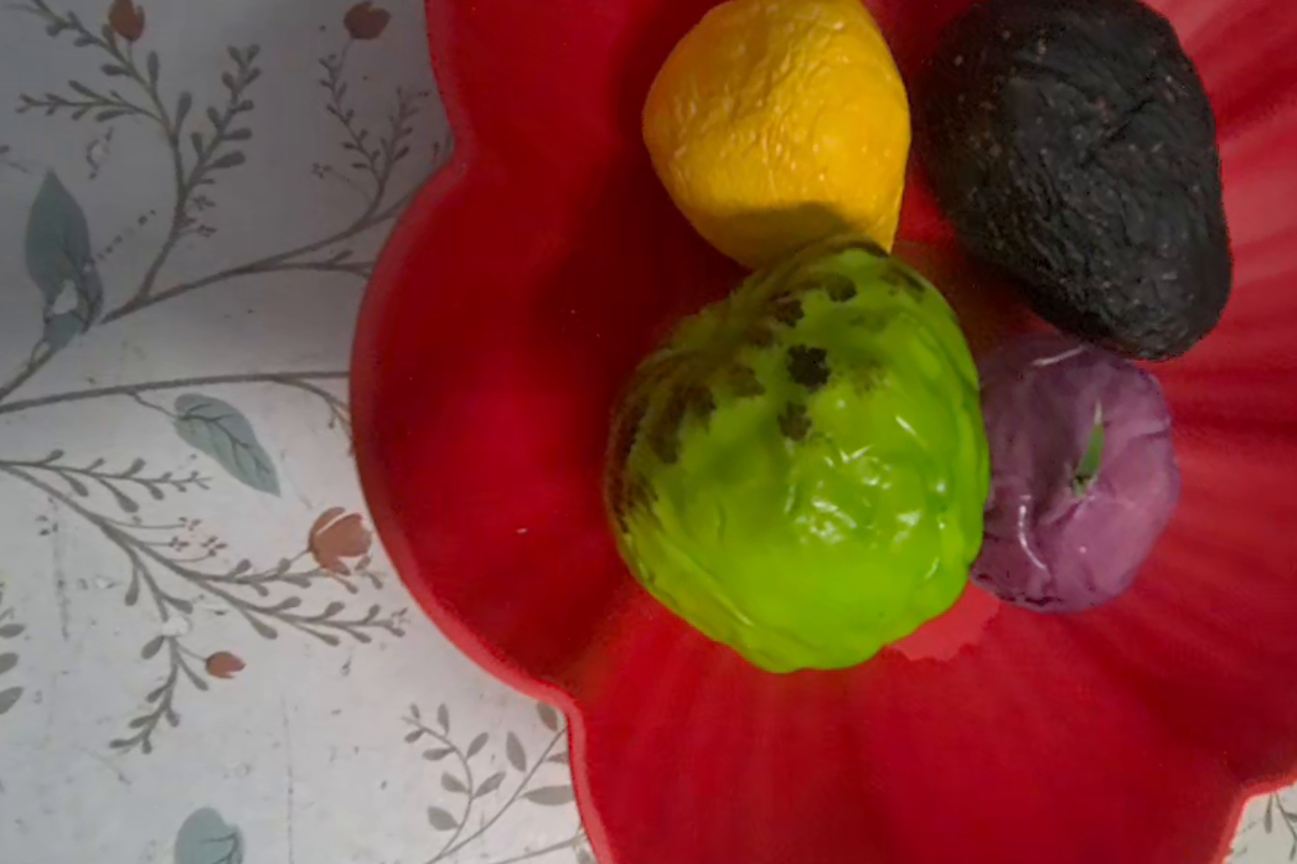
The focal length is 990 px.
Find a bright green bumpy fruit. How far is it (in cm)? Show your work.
Position in the image: (800, 455)
Edge pixels: (638, 577), (974, 364)
Apparent size = sqrt((974 - 638)**2 + (577 - 364)**2) = 398 px
Real size ~ 7.0 cm
Depth = focal length * real size / apparent size = 990 * 7.0 / 398 = 17.4 cm
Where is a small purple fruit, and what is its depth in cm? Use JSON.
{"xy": [1074, 411], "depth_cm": 20.3}
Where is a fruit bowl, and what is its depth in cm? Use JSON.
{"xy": [986, 797], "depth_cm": 23.3}
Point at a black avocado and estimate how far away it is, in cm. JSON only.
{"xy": [1064, 125], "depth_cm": 20.3}
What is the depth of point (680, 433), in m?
0.167
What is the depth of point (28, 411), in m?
0.179
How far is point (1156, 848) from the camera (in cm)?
22.8
